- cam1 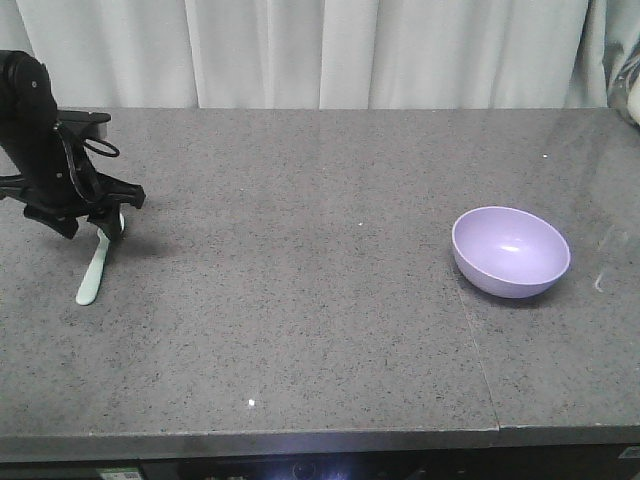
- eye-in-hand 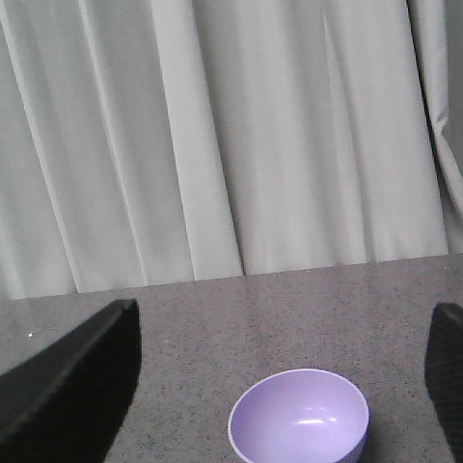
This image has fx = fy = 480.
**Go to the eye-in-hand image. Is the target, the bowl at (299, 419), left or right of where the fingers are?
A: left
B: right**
B

